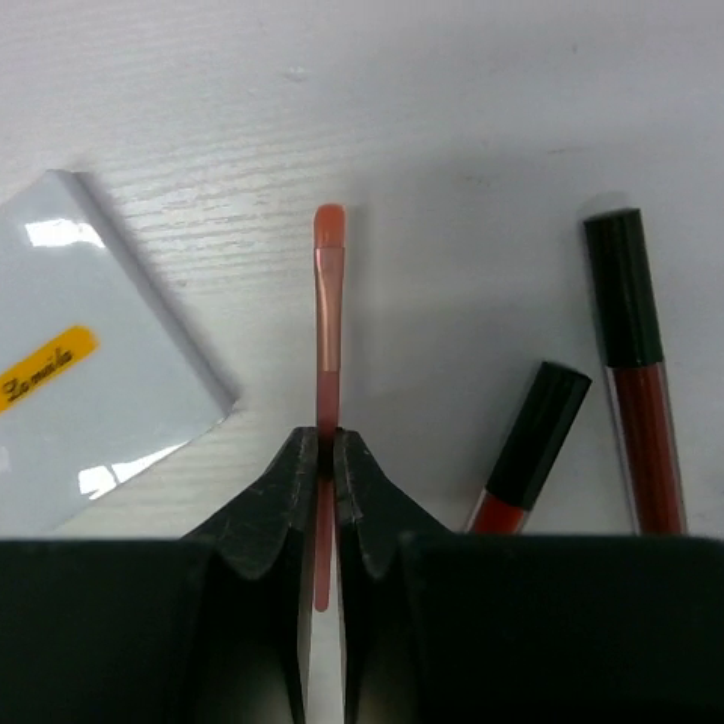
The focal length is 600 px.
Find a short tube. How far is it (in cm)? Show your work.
Position in the image: (525, 462)
Edges: (504, 442), (552, 463)
Apparent size = sqrt((552 - 504)^2 + (463 - 442)^2) = 52 px
Actual size ≈ 1.4 cm
Distance from the camera = focal length * actual size / apparent size = 600 * 1.4 / 52 = 16.2 cm
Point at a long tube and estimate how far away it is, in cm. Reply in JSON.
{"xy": [635, 362], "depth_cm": 14.9}
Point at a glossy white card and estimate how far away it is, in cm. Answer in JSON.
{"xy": [36, 377], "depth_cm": 15.4}
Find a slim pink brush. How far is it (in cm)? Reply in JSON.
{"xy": [328, 325], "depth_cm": 15.5}
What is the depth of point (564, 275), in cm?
15.3
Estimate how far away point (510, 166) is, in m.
0.15
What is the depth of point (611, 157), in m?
0.15
